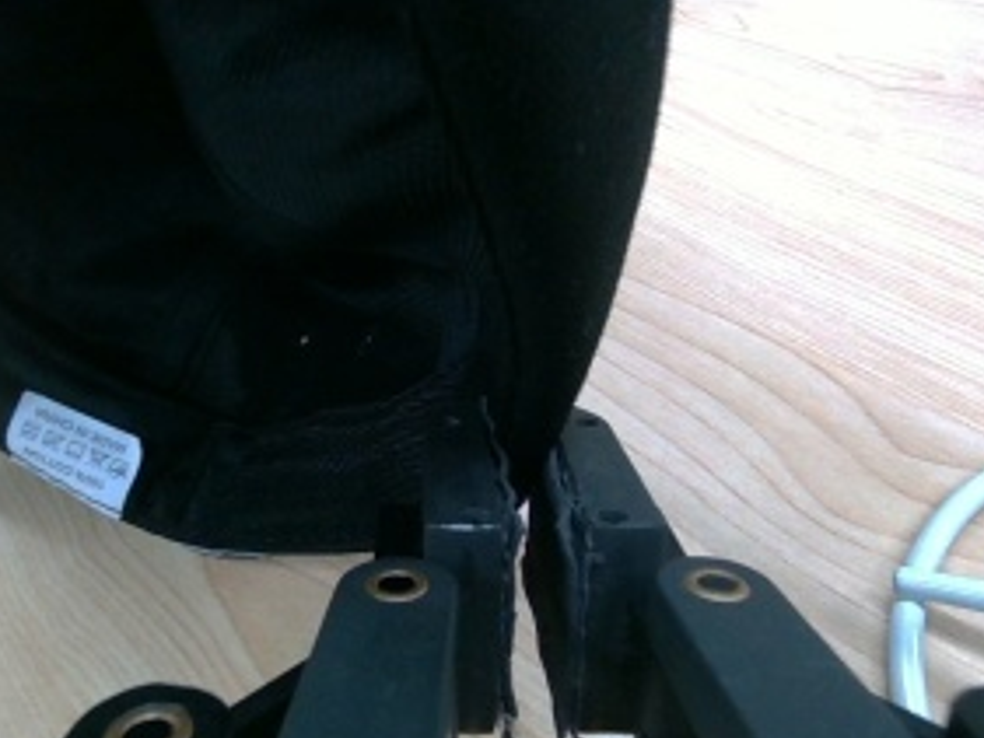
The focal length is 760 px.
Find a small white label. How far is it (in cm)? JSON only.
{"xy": [71, 452], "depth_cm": 16.6}
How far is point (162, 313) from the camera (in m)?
0.17
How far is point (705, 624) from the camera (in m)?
0.06
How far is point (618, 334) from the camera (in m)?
0.20
